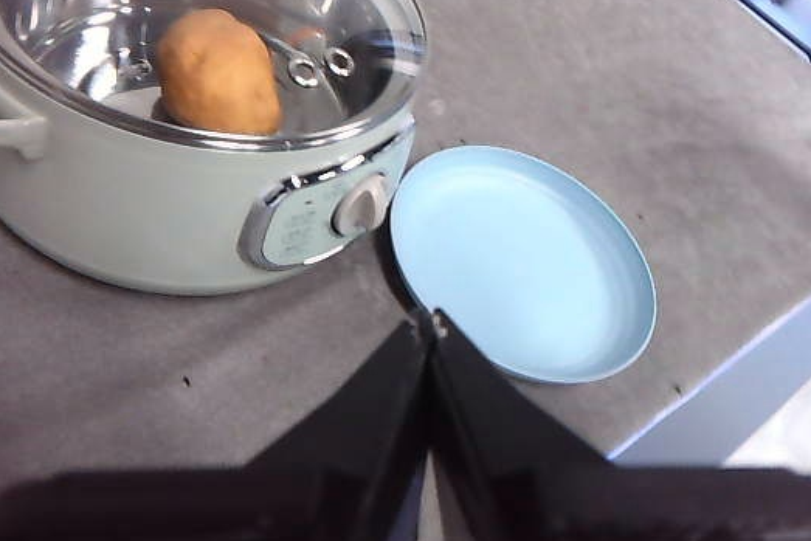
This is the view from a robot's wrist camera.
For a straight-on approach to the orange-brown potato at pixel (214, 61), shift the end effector 11.4 centimetres to the left and 0.4 centimetres up.
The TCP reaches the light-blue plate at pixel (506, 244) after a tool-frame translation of 5.7 centimetres to the right, 14.1 centimetres down and 34.3 centimetres forward.
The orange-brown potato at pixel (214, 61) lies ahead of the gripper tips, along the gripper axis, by 26.5 centimetres.
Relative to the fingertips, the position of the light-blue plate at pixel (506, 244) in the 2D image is higher.
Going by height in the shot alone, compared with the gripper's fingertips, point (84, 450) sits lower.
